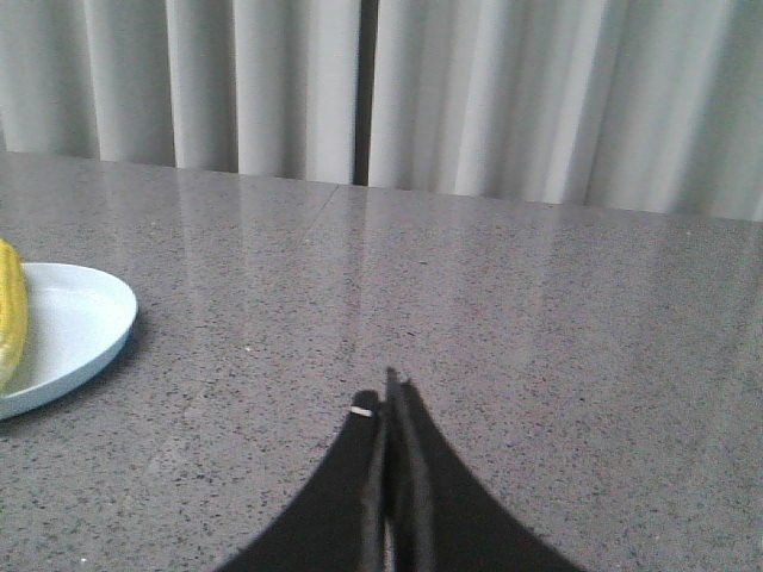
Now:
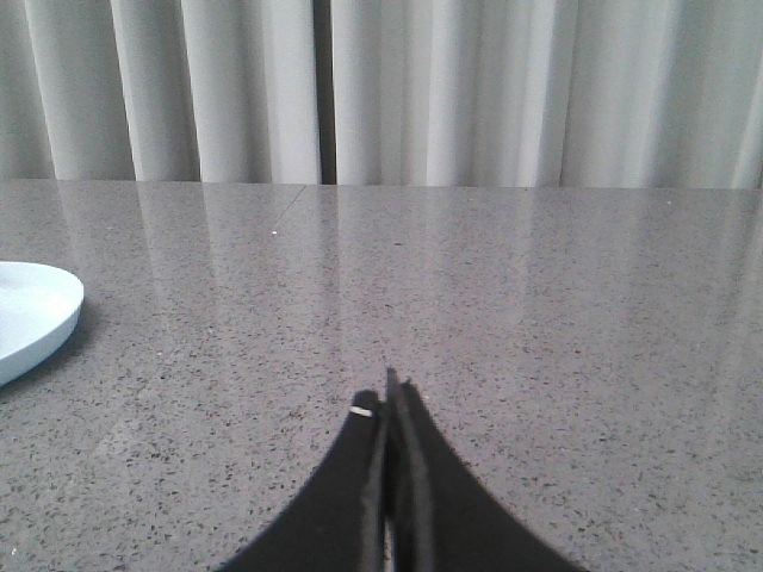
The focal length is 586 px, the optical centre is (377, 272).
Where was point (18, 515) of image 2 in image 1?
[85, 526]
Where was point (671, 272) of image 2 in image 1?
[682, 316]
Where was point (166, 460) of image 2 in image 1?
[210, 482]
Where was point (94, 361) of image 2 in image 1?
[145, 374]
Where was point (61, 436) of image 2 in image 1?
[118, 450]
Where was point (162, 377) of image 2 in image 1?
[205, 395]
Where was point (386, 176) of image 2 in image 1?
[416, 182]
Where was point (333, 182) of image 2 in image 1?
[364, 184]
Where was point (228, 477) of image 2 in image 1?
[263, 504]
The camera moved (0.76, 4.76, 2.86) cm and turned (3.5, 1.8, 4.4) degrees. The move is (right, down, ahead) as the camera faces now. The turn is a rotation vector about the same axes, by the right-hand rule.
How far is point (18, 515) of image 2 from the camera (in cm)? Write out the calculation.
Same point in image 1: (85, 526)
Lens distortion: small
With the camera's turn undone = (85, 526) rotated by (-3.5, -1.8, -4.4) degrees = (75, 598)
Disparity in y = 598 - 515 = 83 px
Pixels from centre = 598 - 272 = 326 px
Depth = (focal length * move down - pixels from centre * move ahead) / disparity = (586 * 4.76 - 326 * 2.86) / 83 = (2789.36 - 932.36) / 83 = 1857 / 83 = 22.4 cm
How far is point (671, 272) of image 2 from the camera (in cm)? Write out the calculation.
Same point in image 1: (682, 316)
Lens distortion: small
With the camera's turn undone = (682, 316) rotated by (-3.5, -1.8, -4.4) degrees = (664, 329)
Disparity in y = 329 - 272 = 57 px
Pixels from centre = 329 - 272 = 57 px
Depth = (focal length * move down - pixels from centre * move ahead) / disparity = (586 * 4.76 - 57 * 2.86) / 57 = (2789.36 - 163.02) / 57 = 2626.34 / 57 = 46.1 cm
